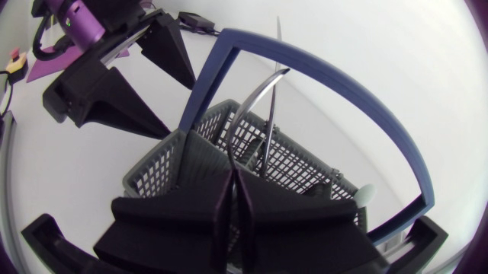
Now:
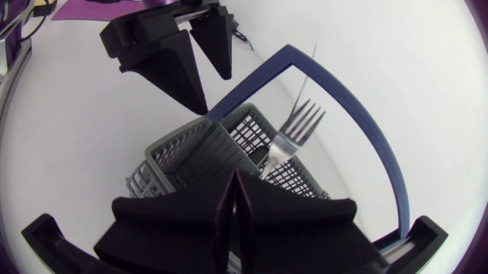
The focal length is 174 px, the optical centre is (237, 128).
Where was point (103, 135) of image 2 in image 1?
[97, 185]
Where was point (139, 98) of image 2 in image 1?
[124, 136]
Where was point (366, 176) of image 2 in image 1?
[386, 142]
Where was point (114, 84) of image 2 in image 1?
[97, 129]
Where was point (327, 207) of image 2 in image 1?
on the gripper
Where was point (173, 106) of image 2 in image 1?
hidden
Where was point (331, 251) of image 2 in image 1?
on the gripper
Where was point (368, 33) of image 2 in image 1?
out of view
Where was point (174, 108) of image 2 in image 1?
hidden
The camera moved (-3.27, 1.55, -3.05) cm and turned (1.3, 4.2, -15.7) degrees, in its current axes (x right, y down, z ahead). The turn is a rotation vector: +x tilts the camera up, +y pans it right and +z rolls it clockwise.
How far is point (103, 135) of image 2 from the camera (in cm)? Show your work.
Same point in image 1: (97, 185)
Lens distortion: too large to triangulate
Depth: about 18.1 cm
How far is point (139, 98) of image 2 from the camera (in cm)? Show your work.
Same point in image 1: (124, 136)
Lens distortion: too large to triangulate
Depth: about 25.4 cm
